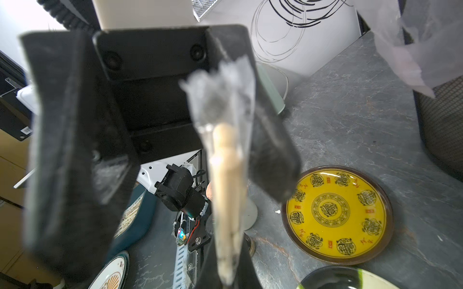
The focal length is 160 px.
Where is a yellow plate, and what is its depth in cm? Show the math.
Position in the image: (338, 221)
Endpoints: (314, 257), (366, 175)
Apparent span = sqrt((366 - 314)^2 + (257 - 175)^2) = 97 px
Actual span ≈ 14.1 cm
Distance from the camera = focal length * actual span / apparent span = 160 * 14.1 / 97 = 23.3 cm
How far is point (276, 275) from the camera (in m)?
0.254
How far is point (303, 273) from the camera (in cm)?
23.5
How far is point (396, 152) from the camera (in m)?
0.261
